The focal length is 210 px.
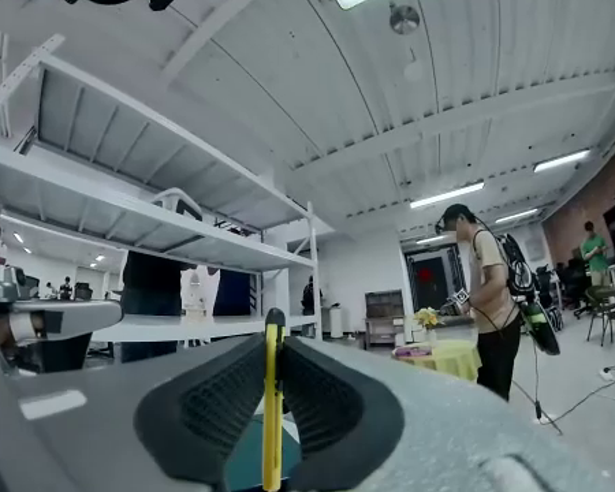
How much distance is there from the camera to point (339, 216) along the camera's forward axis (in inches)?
158.25

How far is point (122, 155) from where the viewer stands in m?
0.754

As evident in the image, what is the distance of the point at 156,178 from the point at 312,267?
48.95 inches

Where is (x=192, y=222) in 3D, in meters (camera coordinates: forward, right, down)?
(0.728, -0.455, -0.093)

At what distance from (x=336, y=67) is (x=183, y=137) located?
141.9 centimetres

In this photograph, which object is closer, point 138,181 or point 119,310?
point 119,310

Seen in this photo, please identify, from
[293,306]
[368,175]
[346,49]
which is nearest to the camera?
[346,49]

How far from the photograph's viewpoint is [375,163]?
260.5cm

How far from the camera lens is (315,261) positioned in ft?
5.278

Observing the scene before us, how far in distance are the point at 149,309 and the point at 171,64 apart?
5.629ft

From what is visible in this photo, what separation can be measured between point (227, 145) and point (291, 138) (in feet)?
2.376

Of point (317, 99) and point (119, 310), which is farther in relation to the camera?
point (317, 99)

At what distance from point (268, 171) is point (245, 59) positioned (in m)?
1.154

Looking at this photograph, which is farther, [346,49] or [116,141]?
[346,49]

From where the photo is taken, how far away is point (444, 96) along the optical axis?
1.602 m

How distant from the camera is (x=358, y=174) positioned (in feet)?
9.272

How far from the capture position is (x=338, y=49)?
1.210m

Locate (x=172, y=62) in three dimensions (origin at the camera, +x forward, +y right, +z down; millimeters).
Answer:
(918, -884, -1279)

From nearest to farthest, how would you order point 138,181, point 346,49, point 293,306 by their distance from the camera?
point 138,181 < point 346,49 < point 293,306

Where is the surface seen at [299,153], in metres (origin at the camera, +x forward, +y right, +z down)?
(2.362, -0.072, -1.121)

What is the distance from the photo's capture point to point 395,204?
373.1cm

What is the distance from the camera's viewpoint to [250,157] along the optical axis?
1.986m

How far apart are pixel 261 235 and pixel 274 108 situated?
4.130ft
